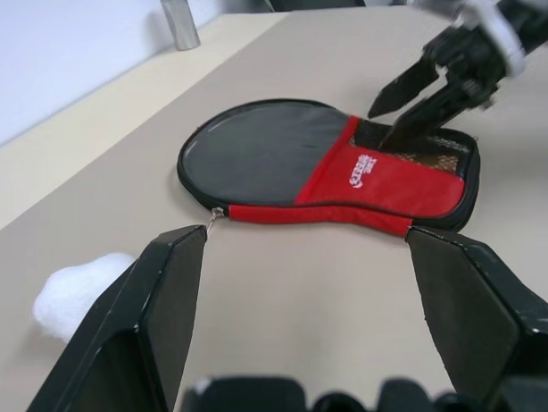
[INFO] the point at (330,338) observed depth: 20 cm
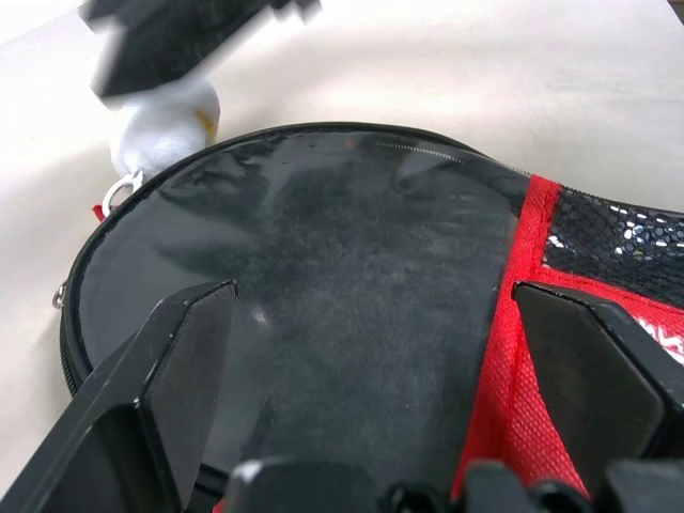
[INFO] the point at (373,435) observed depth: 11 cm
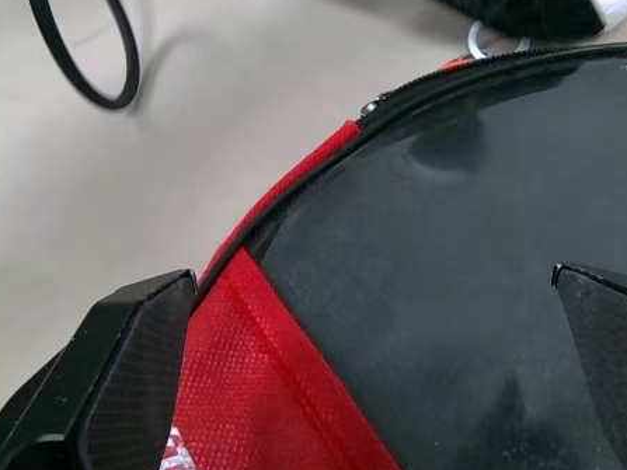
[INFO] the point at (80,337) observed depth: 7 cm
